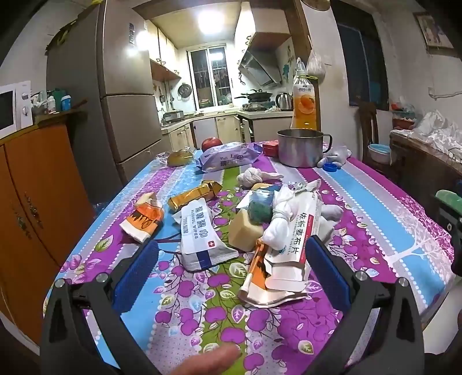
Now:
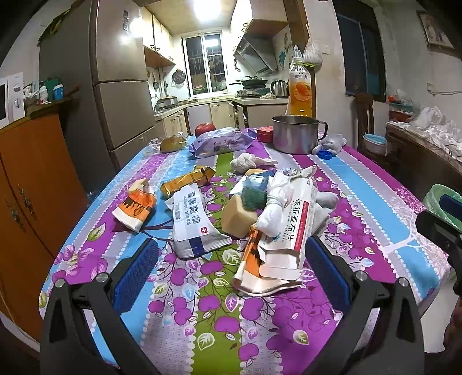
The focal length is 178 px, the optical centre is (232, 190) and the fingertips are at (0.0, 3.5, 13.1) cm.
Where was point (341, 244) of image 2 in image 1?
[346, 255]
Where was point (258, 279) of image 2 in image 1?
[264, 291]
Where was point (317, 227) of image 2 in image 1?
[322, 239]
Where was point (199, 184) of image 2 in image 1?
[207, 198]
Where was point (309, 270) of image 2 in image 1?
[314, 282]
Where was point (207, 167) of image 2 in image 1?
[214, 181]
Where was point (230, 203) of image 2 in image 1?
[237, 217]
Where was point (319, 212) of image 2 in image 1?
[324, 224]
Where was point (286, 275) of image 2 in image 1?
[291, 287]
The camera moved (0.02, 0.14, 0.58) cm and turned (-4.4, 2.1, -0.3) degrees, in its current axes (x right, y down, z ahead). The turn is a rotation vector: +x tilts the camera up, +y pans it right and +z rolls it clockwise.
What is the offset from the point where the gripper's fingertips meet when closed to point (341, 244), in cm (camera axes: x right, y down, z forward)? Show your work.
In image 1: (346, 255)
Lens distortion: too large to triangulate
Depth by eye ≈ 20.2 cm
Right of the camera ≈ 14.8 cm
Down from the camera ≈ 7.3 cm
From the fingertips = (right, down, depth) - fingertips = (14.8, 7.3, 20.2) - (0.0, 3.5, 13.1) = (14.8, 3.8, 7.1) cm
Between the fingers? no
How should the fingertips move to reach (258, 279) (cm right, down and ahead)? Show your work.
In image 1: (264, 291)
Lens distortion: too large to triangulate
Depth by eye ≈ 17.5 cm
Right of the camera ≈ 2.8 cm
Down from the camera ≈ 9.7 cm
From the fingertips = (right, down, depth) - fingertips = (2.8, 9.7, 17.5) - (0.0, 3.5, 13.1) = (2.8, 6.2, 4.4) cm
Between the fingers? no
